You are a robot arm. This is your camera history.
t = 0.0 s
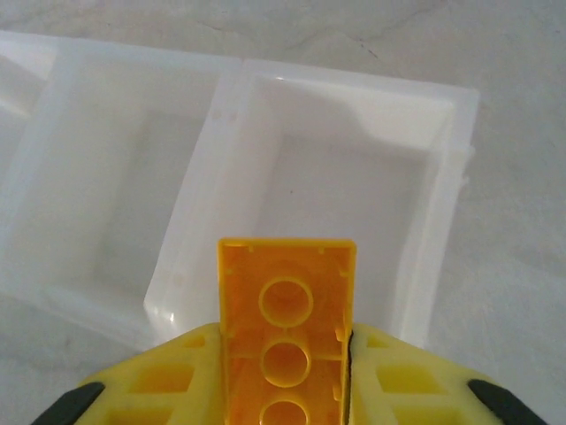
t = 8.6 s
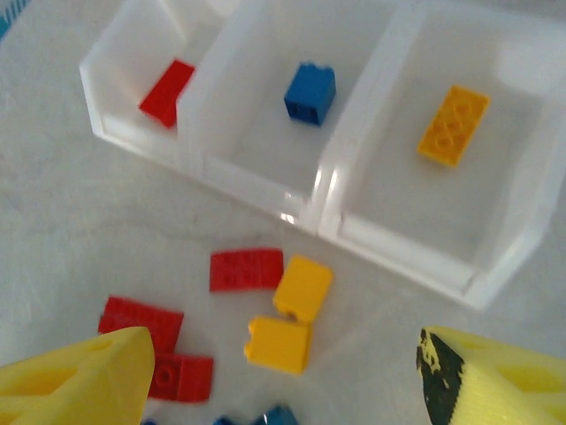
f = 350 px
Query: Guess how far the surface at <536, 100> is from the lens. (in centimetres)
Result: About 26.4 centimeters.
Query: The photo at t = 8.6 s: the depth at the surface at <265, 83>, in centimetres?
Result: About 32.8 centimeters.
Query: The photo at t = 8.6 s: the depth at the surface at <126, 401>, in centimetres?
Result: About 7.9 centimeters.
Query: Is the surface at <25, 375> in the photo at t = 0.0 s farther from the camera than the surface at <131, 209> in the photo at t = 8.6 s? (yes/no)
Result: No.
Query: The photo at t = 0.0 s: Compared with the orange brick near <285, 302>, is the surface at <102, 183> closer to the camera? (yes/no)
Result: No.
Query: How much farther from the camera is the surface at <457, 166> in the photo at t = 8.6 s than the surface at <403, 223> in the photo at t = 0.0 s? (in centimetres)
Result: 5.3 centimeters.
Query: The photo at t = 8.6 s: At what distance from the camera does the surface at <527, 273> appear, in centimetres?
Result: About 24.9 centimeters.
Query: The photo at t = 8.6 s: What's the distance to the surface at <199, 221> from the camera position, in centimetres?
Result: About 31.7 centimeters.
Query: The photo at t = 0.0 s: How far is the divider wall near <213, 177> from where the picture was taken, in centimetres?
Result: About 18.0 centimeters.
